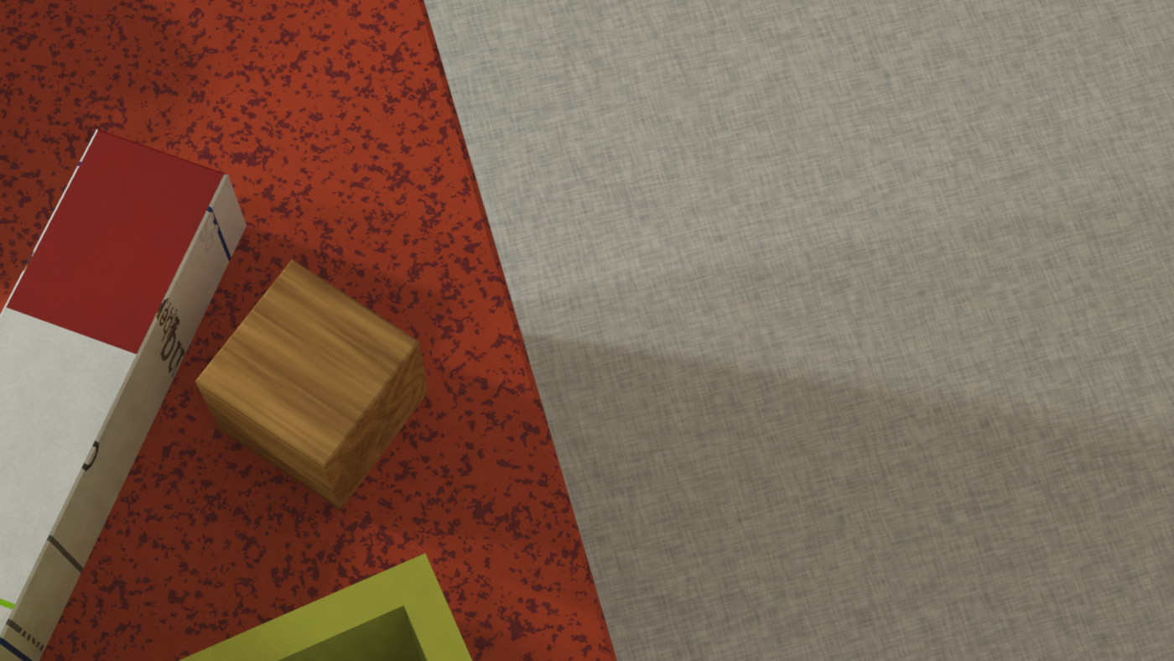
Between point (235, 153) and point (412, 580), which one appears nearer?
point (412, 580)

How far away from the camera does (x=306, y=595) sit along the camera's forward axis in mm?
533

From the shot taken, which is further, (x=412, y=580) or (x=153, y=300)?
(x=153, y=300)

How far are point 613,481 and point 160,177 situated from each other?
96.6cm

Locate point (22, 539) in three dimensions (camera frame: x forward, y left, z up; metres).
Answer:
(0.498, 0.153, -0.057)

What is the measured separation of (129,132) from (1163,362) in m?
1.13

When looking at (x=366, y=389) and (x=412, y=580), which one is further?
(x=366, y=389)

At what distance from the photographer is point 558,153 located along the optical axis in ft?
5.19

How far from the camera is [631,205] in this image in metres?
1.57

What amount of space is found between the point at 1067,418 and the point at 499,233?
49.4 centimetres

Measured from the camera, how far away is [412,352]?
0.52m

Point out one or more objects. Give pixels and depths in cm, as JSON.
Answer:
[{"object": "block", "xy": [315, 383], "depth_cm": 50.9}]

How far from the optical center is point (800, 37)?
1.63 m

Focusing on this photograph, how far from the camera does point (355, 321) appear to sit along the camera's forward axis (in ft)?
1.69

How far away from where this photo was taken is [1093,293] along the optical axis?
5.077 ft

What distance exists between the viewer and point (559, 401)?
1501mm

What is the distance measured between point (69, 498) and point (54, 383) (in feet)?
0.11

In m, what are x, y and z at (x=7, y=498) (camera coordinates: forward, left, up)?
(0.502, 0.158, -0.046)
